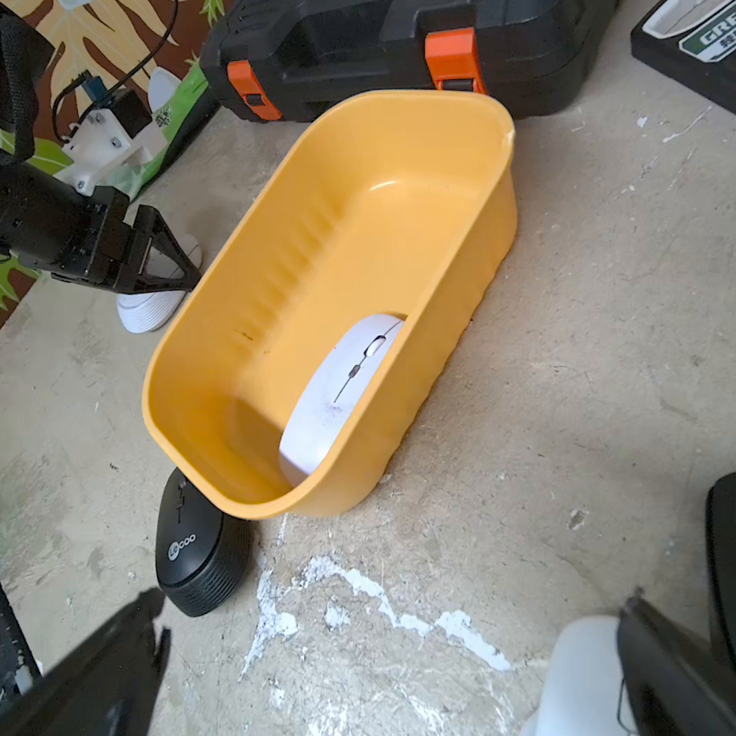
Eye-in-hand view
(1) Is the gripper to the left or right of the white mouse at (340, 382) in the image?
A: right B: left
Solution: A
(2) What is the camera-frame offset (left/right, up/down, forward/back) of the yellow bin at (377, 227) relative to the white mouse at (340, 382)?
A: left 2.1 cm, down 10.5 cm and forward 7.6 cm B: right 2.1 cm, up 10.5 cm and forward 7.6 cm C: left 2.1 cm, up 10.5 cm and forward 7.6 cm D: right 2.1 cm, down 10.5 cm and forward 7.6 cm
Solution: B
